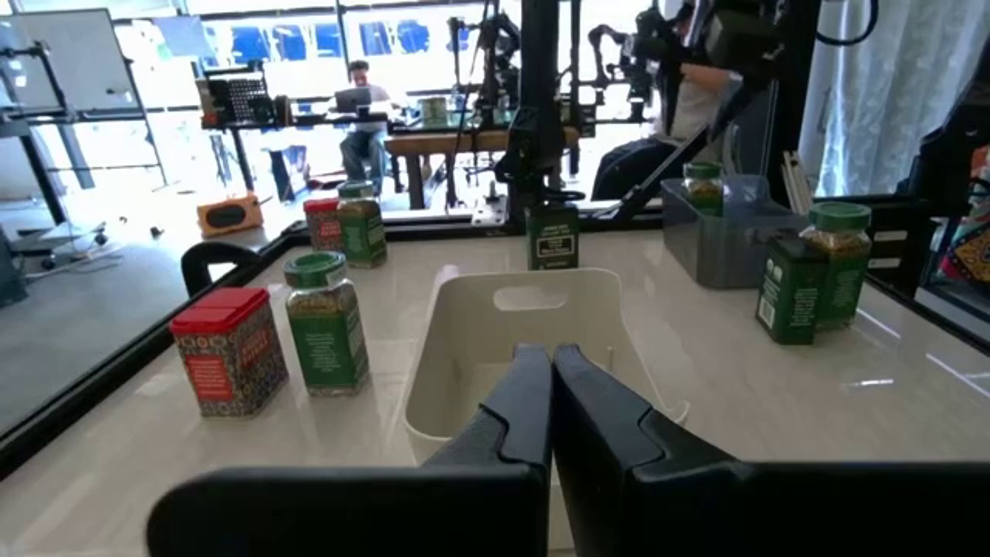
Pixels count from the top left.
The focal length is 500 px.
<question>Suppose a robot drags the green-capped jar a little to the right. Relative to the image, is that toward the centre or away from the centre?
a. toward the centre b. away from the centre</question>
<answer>a</answer>
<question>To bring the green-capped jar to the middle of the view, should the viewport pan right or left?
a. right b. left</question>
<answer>b</answer>
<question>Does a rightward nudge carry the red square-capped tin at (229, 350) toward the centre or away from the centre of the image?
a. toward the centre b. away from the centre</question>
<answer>a</answer>
